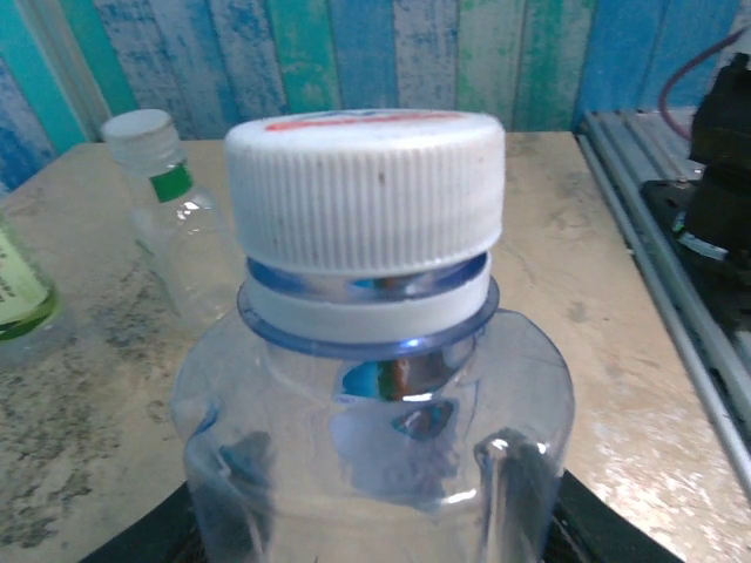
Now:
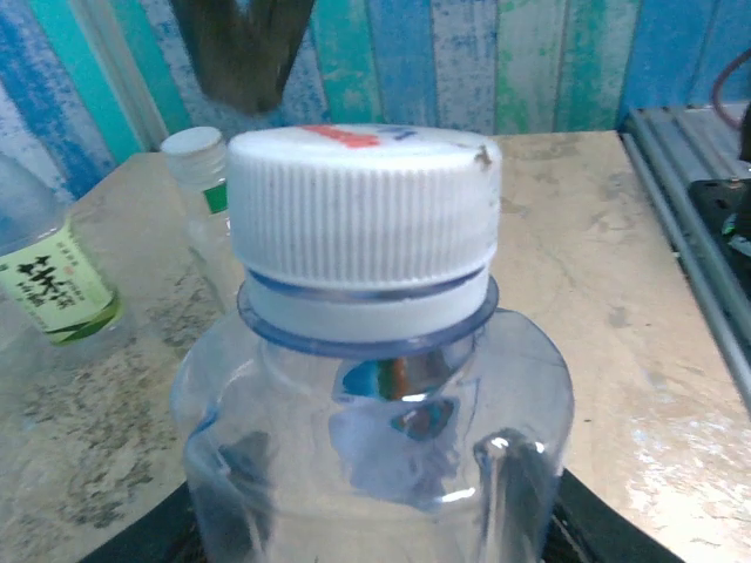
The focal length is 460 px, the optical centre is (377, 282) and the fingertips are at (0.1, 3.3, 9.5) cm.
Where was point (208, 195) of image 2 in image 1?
[155, 182]
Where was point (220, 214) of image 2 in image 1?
[170, 202]
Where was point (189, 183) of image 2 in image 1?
[134, 169]
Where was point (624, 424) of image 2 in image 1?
[585, 417]
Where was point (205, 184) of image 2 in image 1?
[153, 170]
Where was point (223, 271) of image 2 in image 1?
[174, 266]
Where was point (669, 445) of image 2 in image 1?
[628, 436]
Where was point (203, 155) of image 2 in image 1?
[149, 138]
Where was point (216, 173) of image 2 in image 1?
[165, 158]
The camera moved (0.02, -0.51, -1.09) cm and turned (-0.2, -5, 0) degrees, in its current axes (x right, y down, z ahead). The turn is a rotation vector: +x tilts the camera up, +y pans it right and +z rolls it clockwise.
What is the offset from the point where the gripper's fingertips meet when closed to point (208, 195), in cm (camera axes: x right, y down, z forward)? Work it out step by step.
Match in image 1: (155, 182)
Lens distortion: small
With the camera's turn undone = (155, 182) rotated by (0.2, 5, 0) degrees = (202, 184)
Shift in y = 184 - 195 = -11 px
Pixels from centre = 184 - 282 = -98 px
Depth = (focal length × move down - pixels from centre × move ahead) / shift = (460 × (-0.51) - (-98) × (-1.09)) / (-11) = (-234.6 - 106.82) / (-11) = -341.42 / (-11) = 31.0 cm
Right of the camera = (x - centre x) × depth / focal length = (208 - 377) × 31.0 / 460 = -11.4 cm
Down from the camera = (y - centre y) × depth / focal length = (195 - 282) × 31.0 / 460 = -5.9 cm
From the fingertips = (right, down, depth) - fingertips = (-11.4, -5.9, 31.0) - (0.1, 3.3, 9.5) = (-11.5, -9.2, 21.5) cm
If I closed now, would that point be between the fingertips? no
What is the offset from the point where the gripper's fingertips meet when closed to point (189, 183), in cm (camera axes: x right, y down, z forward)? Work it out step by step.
Match in image 1: (134, 169)
Lens distortion: small, but the point shifts too little to triangulate reliably
Depth by eye ≈ 29.7 cm
Right of the camera = (x - centre x) × depth / focal length = (189 - 377) × 29.7 / 460 = -12.1 cm
Down from the camera = (y - centre y) × depth / focal length = (183 - 282) × 29.7 / 460 = -6.4 cm
From the fingertips = (right, down, depth) - fingertips = (-12.1, -6.4, 29.7) - (0.1, 3.3, 9.5) = (-12.2, -9.7, 20.2) cm
If I closed now, would that point be between the fingertips? no
